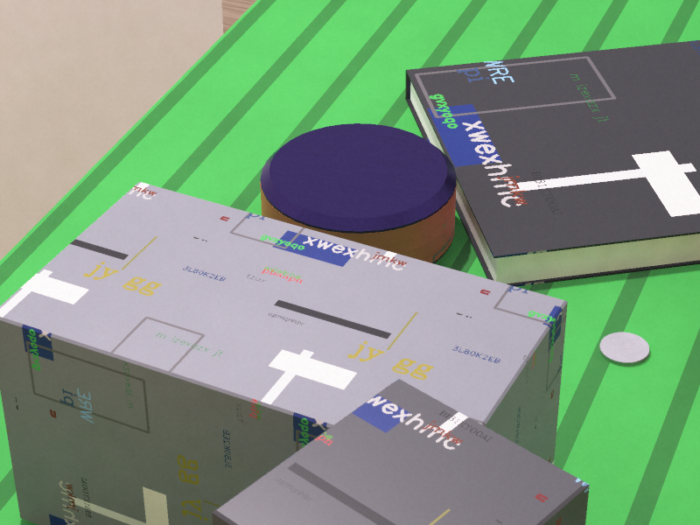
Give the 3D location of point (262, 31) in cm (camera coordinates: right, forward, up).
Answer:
(-4.7, 91.8, 12.5)

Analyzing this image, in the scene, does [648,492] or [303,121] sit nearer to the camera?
[648,492]

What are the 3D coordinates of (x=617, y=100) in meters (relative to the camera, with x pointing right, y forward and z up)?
(0.129, 0.821, 0.078)

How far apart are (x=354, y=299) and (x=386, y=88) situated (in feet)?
1.047

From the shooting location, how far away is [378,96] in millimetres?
859

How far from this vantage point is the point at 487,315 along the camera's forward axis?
0.556m

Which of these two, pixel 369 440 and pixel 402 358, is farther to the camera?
pixel 402 358

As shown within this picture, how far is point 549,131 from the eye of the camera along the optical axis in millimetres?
797

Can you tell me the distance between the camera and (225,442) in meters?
0.537

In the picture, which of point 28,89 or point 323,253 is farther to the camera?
point 28,89

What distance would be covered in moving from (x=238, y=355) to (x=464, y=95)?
0.319m

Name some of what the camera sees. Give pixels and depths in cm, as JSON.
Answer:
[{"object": "box", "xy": [241, 356], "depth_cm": 53.9}, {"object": "coin", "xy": [624, 348], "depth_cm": 68.7}]

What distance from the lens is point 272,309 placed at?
55.9 centimetres

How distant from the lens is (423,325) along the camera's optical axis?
55.2 cm

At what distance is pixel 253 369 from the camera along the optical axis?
1.751 ft

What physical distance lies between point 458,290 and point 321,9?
1.325 ft

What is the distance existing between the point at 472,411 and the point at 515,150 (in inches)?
11.26

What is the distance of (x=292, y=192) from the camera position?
722mm
